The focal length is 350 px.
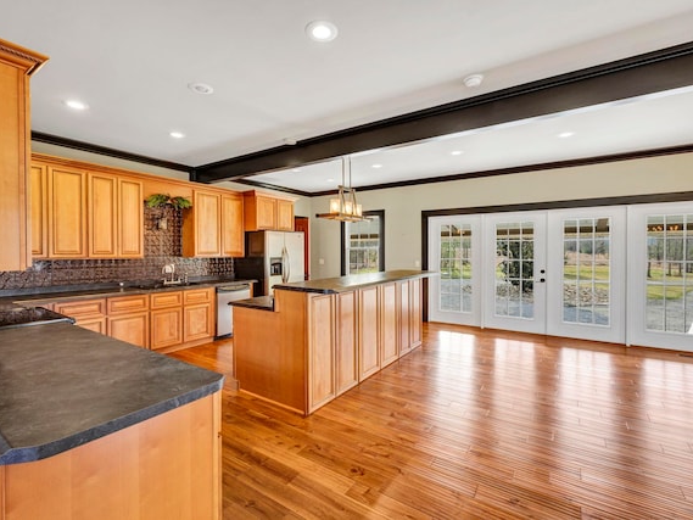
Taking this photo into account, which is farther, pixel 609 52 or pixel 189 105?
pixel 189 105

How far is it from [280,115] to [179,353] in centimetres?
318

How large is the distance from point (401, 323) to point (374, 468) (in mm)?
2330

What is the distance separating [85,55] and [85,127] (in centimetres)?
167

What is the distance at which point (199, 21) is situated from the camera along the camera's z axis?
1989 millimetres

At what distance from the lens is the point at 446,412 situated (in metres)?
2.90

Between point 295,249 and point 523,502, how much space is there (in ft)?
15.7

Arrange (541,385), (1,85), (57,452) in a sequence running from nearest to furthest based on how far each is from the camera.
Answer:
(57,452), (1,85), (541,385)

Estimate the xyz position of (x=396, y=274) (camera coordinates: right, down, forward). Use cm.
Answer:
(66, 19, 459)

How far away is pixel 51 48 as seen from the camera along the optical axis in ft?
7.31

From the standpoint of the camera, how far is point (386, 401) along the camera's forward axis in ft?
10.2

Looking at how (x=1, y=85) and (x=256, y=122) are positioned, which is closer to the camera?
(x=1, y=85)

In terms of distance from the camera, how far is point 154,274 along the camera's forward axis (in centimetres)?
489

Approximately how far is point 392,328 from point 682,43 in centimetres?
332

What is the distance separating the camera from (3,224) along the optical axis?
1492 millimetres

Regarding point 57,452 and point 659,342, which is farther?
point 659,342

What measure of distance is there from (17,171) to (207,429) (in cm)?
142

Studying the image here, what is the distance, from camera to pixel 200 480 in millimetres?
1129

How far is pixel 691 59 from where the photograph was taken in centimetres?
223

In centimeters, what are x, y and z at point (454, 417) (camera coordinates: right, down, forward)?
(88, 127, 282)

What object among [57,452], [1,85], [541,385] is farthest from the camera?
[541,385]

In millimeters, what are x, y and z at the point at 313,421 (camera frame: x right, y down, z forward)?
(-261, 1282, 2758)

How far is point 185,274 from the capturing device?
5.28m
